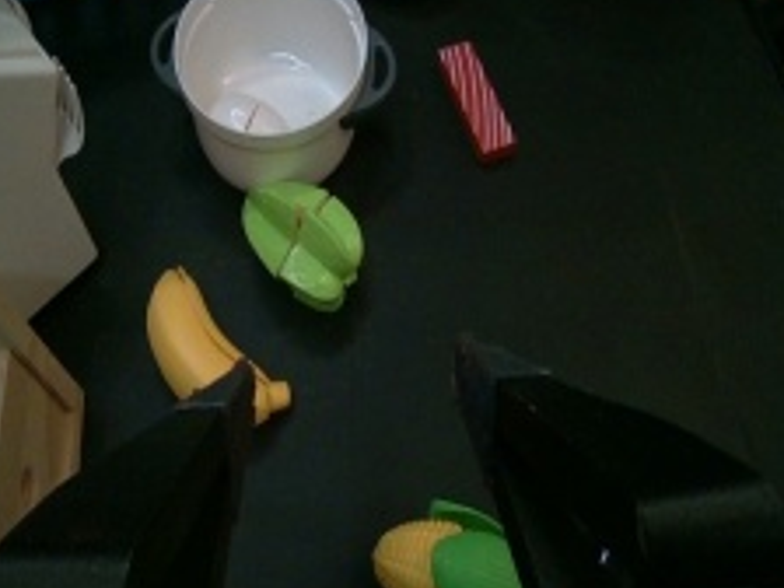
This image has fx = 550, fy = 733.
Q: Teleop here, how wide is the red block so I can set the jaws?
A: Approximately 2.8cm.
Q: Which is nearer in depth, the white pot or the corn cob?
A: Closer: the corn cob
